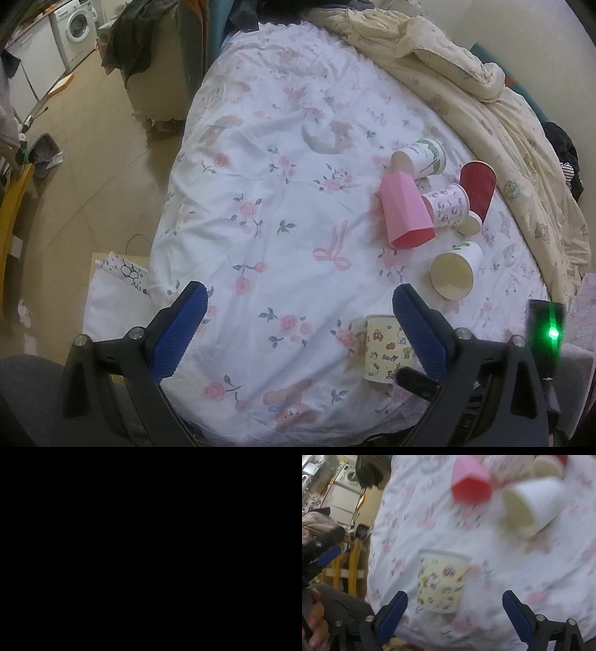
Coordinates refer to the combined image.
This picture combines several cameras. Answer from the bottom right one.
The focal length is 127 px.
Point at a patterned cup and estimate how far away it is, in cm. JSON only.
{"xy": [442, 580], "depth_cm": 13.4}
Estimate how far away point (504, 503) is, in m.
0.159
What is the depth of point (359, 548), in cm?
129.9
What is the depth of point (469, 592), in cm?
17.3
